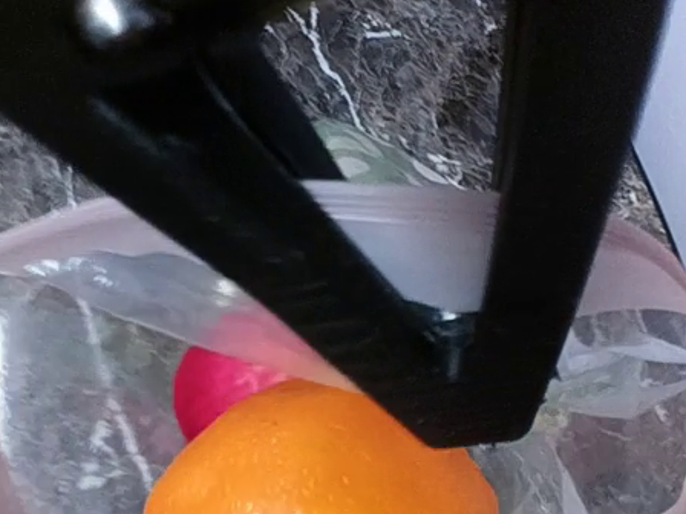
Which is closest to the camera between the surface at (357, 11) and the surface at (475, 497)?
The surface at (475, 497).
If I drew a straight line from the surface at (29, 221) to the surface at (676, 221), how long would it be?
58.0 cm.
depth of the surface at (672, 219)
47.3 cm.
What's the range from the camera to the surface at (29, 221)?
31.5 cm.
What distance is there between the surface at (357, 11) and the surface at (475, 497)?
48.9 cm.
Quick one: the surface at (676, 221) nearer the lens than the surface at (5, 331)? Write 1 for yes and 0 for no.
0
what's the real distance the surface at (5, 331) to the surface at (672, 219)
59.5 cm.
